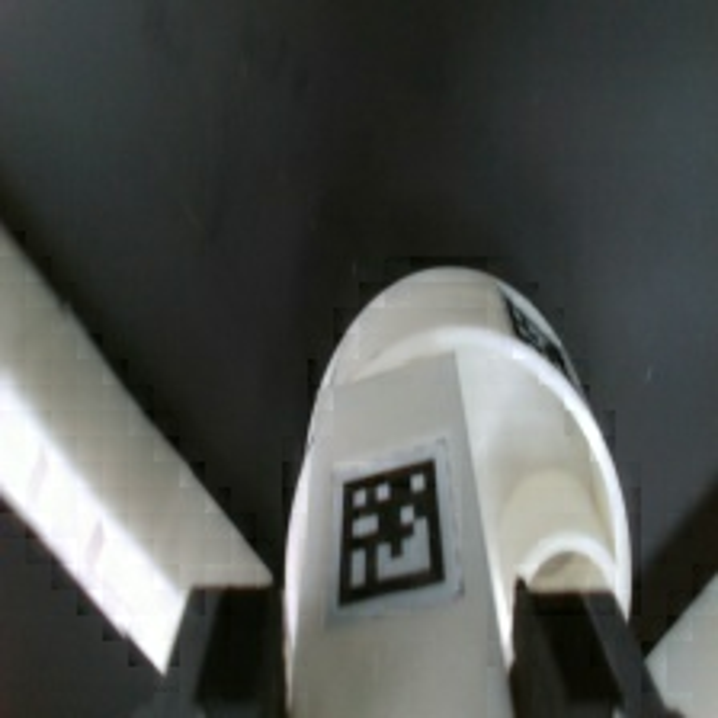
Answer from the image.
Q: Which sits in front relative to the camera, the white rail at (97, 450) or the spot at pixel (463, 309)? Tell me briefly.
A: The spot at pixel (463, 309) sits closer.
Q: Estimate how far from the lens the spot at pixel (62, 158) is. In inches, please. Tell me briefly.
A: It's 6.4 inches away.
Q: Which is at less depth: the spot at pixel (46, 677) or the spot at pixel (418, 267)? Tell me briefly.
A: I'd say the spot at pixel (418, 267).
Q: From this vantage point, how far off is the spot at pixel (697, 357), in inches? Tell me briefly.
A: Roughly 6.4 inches.
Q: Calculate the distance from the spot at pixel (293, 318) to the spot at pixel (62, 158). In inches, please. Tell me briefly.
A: roughly 3.1 inches
